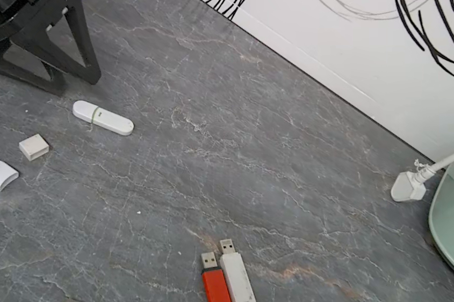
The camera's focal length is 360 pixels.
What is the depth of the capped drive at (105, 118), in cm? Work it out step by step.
Actual size ~ 6.1 cm
Endpoints: (72, 105), (132, 130)
Size in pixels = sqrt((132 - 72)**2 + (130 - 105)**2) = 65 px
Distance from the camera = focal length * actual size / size in pixels = 360 * 6.1 / 65 = 33.8 cm
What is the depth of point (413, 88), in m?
0.529
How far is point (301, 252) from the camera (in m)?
0.341
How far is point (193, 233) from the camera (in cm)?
31.4
